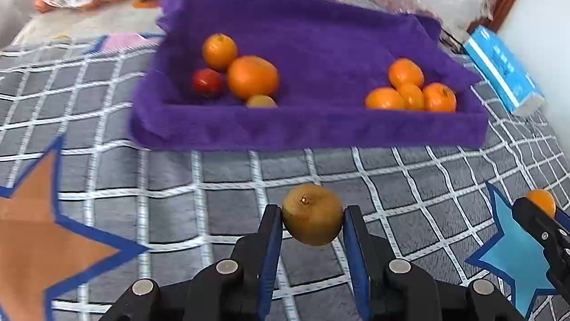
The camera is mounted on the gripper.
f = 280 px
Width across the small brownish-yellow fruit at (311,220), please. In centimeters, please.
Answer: The small brownish-yellow fruit at (311,220) is approximately 2.7 centimeters in width.
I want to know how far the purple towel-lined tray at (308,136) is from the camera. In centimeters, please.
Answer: Along the camera's viewing axis, the purple towel-lined tray at (308,136) is 20.7 centimeters out.
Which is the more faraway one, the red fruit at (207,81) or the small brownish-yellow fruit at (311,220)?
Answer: In this photo, of the red fruit at (207,81) and the small brownish-yellow fruit at (311,220), the more distant one is the red fruit.
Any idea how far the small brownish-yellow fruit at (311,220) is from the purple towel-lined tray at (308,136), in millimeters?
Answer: Straight-line distance, the small brownish-yellow fruit at (311,220) to the purple towel-lined tray at (308,136): 107 millimeters.
